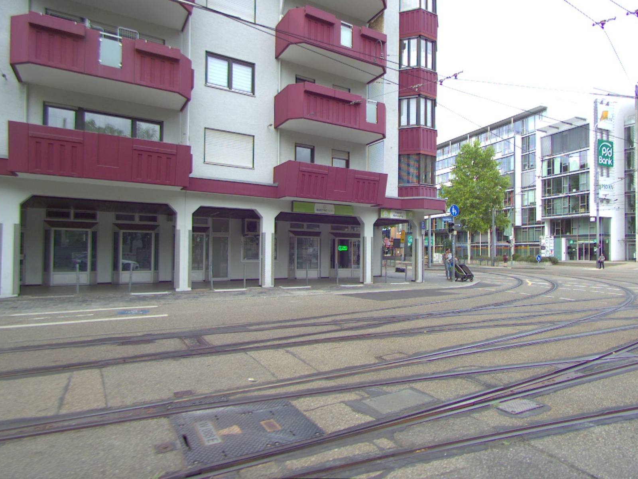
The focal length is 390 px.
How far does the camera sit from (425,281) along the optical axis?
1752cm

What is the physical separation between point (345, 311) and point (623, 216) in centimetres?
7026

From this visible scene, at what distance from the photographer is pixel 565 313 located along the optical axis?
29.1 ft

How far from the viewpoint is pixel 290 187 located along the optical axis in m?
14.8

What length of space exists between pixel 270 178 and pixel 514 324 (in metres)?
10.7

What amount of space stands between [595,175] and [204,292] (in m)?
64.2

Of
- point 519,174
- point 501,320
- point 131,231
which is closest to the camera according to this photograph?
point 501,320

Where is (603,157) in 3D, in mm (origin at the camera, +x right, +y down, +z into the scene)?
(42184, -11718, 58368)

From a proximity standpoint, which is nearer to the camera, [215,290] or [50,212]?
[215,290]

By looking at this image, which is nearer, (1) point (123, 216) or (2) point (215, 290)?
(2) point (215, 290)

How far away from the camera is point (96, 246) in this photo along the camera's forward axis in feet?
52.8

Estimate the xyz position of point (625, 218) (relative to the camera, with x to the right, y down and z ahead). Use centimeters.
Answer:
(4783, -306, 6141)

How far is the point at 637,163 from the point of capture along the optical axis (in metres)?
56.9

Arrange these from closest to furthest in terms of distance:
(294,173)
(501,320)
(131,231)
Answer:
(501,320)
(294,173)
(131,231)

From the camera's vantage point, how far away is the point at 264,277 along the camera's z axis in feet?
51.0

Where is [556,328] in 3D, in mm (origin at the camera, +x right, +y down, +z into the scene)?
(4229, 1527, 6983)

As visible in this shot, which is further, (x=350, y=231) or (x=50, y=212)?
(x=350, y=231)

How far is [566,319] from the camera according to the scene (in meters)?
8.02

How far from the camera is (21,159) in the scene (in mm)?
10669

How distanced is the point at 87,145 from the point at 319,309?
8.16 metres

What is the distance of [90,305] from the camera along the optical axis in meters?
9.77

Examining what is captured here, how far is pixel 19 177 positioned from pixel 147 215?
27.5 feet

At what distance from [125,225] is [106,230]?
77 centimetres
